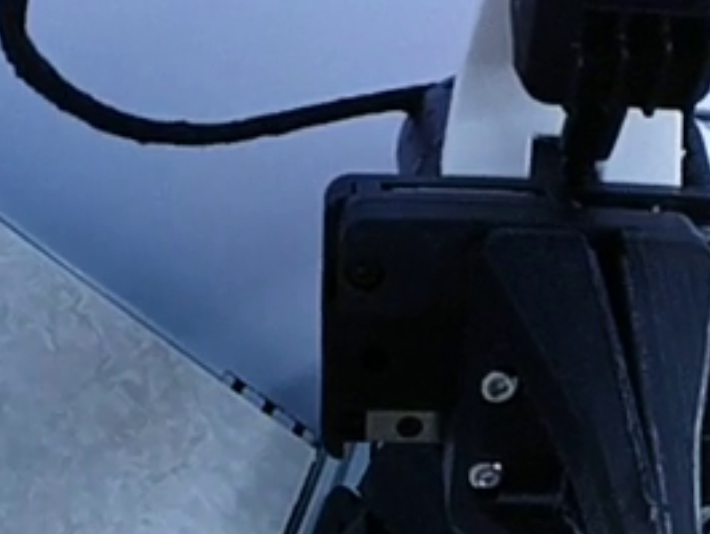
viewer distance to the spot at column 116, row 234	76.0 centimetres
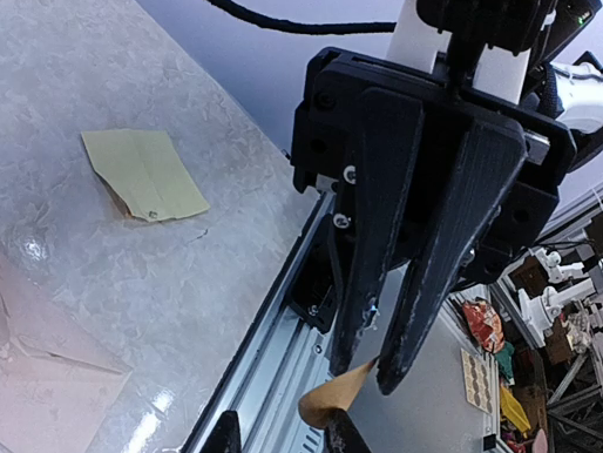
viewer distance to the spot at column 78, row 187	33.8 centimetres
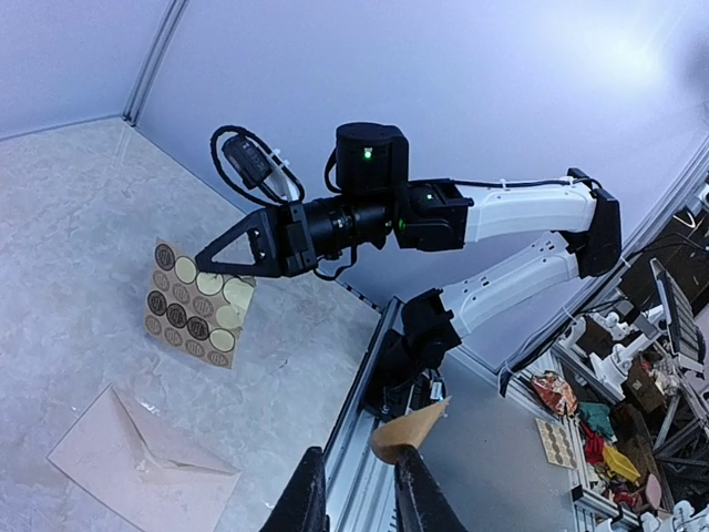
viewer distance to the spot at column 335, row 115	67.8 centimetres
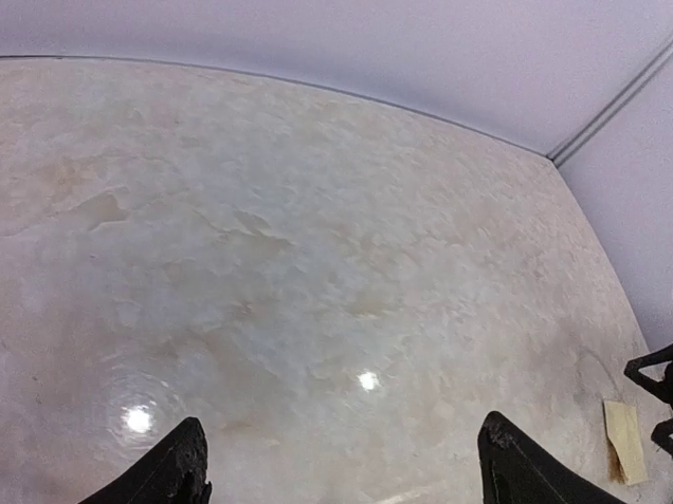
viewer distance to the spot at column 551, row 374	33.6 centimetres
